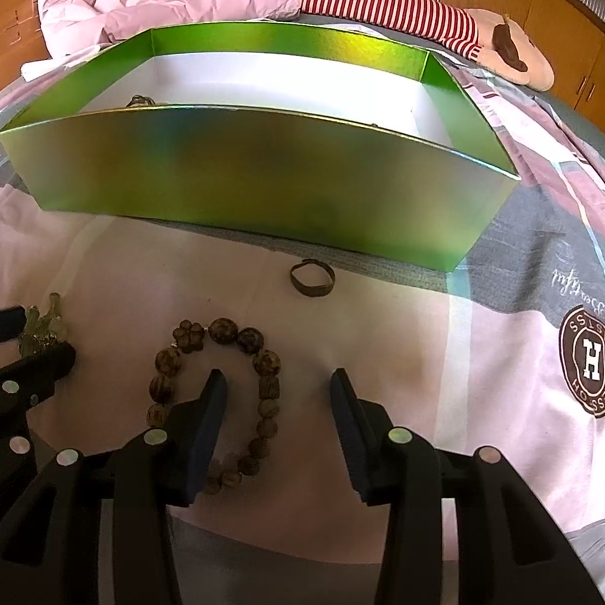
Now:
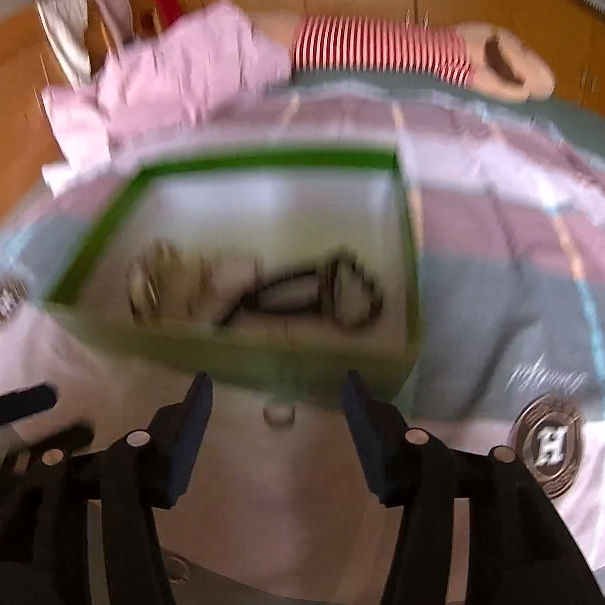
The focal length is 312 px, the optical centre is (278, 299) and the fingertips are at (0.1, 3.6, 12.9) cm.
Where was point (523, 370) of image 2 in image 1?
[561, 276]
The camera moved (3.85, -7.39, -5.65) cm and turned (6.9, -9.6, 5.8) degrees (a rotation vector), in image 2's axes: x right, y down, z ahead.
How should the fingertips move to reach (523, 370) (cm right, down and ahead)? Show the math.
Match in image 1: (561, 276)
Lens distortion: too large to triangulate
Estimated depth ≈ 17.5 cm
Right of the camera ≈ 18.3 cm
Down from the camera ≈ 5.4 cm
From the fingertips = (right, down, depth) - fingertips = (18.3, 5.4, 17.5) - (0.1, 3.6, 12.9) = (18.2, 1.8, 4.6) cm
Would closing now pinch that exact spot? no
